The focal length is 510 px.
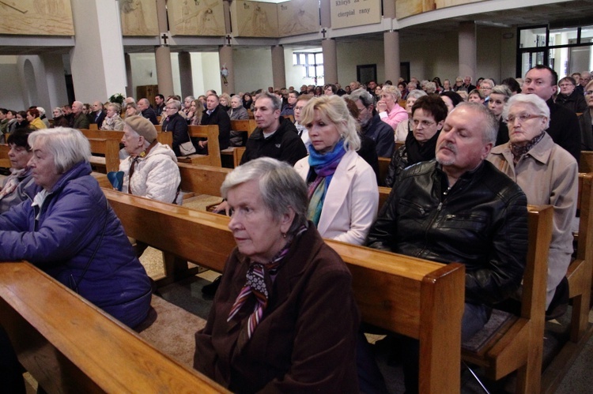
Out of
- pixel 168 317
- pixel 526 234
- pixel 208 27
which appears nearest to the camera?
pixel 526 234

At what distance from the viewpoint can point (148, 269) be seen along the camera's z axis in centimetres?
442

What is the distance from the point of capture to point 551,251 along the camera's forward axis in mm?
2600

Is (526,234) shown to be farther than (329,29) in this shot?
No

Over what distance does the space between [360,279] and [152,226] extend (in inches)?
60.0

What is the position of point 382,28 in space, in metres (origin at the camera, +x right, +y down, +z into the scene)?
(2.90, -5.72, 17.25)

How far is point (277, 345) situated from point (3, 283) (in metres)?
1.20

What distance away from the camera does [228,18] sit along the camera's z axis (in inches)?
778

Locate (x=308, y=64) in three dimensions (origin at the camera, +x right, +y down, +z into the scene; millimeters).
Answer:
(673, -7299, 28016)

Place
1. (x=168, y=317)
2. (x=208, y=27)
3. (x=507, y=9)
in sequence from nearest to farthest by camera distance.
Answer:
(x=168, y=317) → (x=507, y=9) → (x=208, y=27)

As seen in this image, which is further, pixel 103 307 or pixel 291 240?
pixel 103 307

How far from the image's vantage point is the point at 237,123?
27.9 feet

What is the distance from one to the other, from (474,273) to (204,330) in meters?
1.11

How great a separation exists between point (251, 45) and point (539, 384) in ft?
64.7

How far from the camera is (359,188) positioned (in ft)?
8.25

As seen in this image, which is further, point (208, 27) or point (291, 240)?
point (208, 27)

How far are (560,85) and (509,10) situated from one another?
675 centimetres

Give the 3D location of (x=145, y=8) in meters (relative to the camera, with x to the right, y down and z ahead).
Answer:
(-5.09, -6.35, 17.14)

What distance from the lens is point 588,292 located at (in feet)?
9.70

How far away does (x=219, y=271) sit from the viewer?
7.98 ft

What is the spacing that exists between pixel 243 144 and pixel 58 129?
6265 mm

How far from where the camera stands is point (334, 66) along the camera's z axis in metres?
19.3

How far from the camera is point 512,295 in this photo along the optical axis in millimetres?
2320
